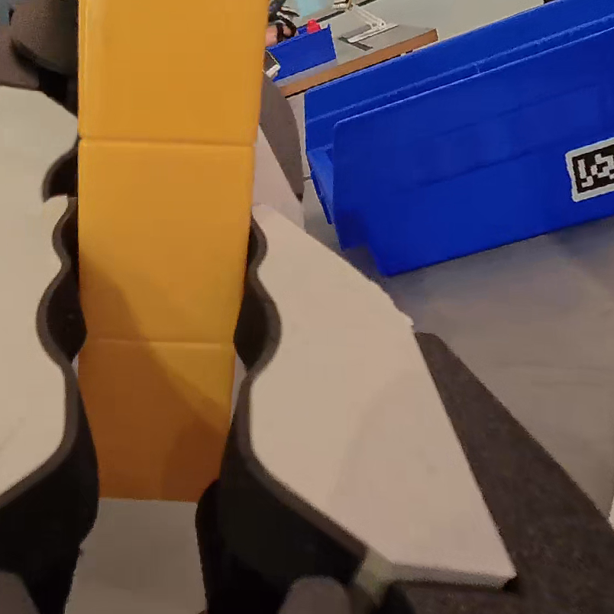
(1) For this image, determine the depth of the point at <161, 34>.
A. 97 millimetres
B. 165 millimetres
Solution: A.
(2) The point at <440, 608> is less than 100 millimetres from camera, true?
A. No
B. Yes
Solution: B.
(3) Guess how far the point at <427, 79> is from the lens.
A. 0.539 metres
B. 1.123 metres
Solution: A.
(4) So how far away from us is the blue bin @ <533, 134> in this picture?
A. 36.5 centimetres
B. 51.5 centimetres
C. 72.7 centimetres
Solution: A.
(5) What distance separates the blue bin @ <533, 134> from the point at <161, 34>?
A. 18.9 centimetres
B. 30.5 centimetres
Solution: B.
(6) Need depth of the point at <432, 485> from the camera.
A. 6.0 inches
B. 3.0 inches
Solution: B.
